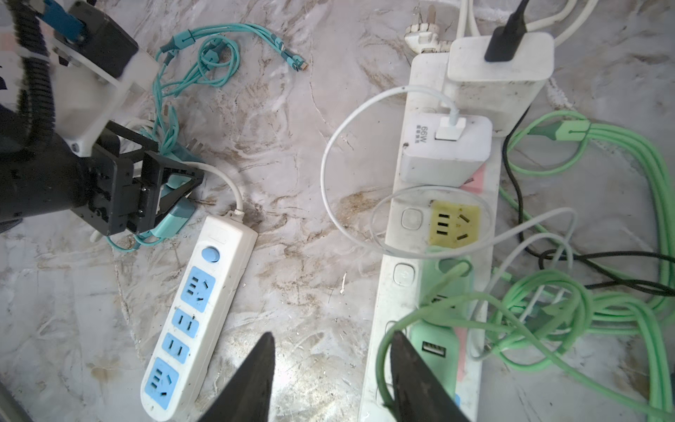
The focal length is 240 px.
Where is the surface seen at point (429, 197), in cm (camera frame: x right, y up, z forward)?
(7.8, 0.9, 19.0)

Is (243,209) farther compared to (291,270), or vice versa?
(243,209)

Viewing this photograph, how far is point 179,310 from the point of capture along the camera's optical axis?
0.786 ft

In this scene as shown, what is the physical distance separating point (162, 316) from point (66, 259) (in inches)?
8.01

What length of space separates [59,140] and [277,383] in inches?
10.15

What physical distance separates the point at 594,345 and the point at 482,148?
0.164m

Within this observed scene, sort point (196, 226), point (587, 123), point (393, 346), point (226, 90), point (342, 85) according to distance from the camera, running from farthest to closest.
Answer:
point (226, 90), point (196, 226), point (342, 85), point (587, 123), point (393, 346)

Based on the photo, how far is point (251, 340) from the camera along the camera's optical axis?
0.243 meters

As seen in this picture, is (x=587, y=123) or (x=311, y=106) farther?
(x=311, y=106)

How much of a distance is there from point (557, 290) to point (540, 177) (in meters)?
0.084

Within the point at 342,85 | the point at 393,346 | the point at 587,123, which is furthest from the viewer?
the point at 342,85

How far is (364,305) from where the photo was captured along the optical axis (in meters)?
0.219

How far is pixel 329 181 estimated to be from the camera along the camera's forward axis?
0.250 metres

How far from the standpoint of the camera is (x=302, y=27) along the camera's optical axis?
11.74 inches

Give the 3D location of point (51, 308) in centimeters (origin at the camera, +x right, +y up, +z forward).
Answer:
(-40.0, -13.1, 33.6)

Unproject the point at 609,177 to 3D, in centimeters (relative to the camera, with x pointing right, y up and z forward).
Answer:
(21.8, 2.3, 18.5)

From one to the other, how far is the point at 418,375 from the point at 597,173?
0.231 m

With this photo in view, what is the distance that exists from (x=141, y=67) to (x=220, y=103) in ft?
0.429

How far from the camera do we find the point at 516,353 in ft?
0.596

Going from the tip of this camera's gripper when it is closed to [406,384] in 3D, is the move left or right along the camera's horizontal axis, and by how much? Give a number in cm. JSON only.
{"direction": "right", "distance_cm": 2.3}

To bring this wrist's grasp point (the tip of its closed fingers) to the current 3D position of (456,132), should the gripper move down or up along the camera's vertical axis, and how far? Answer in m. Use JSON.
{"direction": "up", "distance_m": 0.093}

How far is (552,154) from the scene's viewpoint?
199mm

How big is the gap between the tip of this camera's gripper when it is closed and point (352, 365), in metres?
0.143

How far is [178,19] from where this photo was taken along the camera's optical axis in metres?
0.371

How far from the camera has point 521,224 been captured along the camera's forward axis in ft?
0.608

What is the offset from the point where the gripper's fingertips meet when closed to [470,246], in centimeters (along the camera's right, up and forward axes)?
(10.0, 2.6, 7.6)

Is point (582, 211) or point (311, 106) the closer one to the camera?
point (582, 211)
